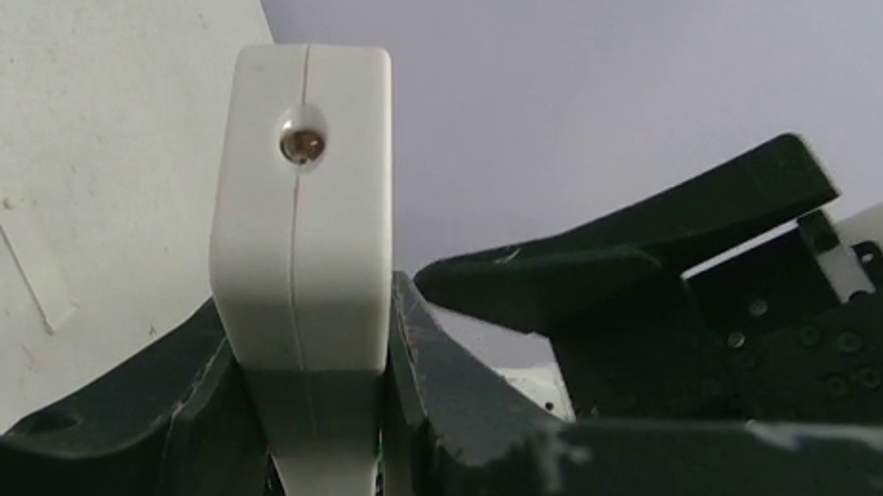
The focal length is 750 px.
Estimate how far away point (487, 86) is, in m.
0.81
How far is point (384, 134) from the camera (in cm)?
8.6
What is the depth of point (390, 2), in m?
0.82
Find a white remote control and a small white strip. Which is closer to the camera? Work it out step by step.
White remote control: at (302, 208), depth ≈ 8.0 cm
Small white strip: at (37, 269), depth ≈ 35.6 cm
Depths: 8.0 < 35.6
Answer: white remote control
